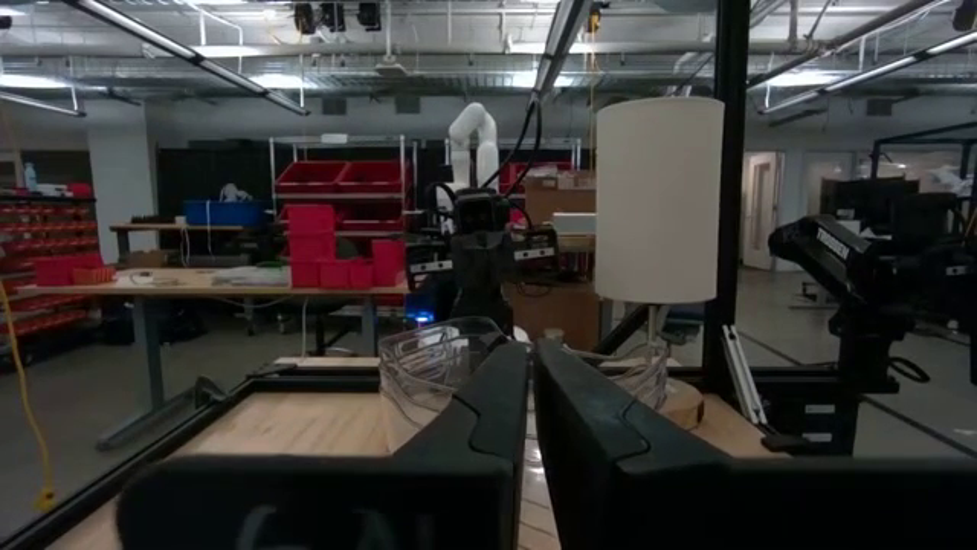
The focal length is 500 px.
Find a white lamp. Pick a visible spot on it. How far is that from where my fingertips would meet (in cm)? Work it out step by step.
Where the fingertips would meet: at (537, 366), depth ≈ 11.0 cm
White lamp: at (660, 135), depth ≈ 57.8 cm
Forward = object depth - fingertip depth = 57.8 - 11.0 = 46.8 cm
Right of the fingertips ≈ 18.8 cm
Down from the fingertips ≈ -18.9 cm
Total distance = √(forward² + right² + down²) = √(46.8² + 18.8² + (-18.9)²) = 53.9 cm
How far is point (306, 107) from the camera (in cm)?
517.6
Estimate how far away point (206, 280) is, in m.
2.46
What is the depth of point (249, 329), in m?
4.49
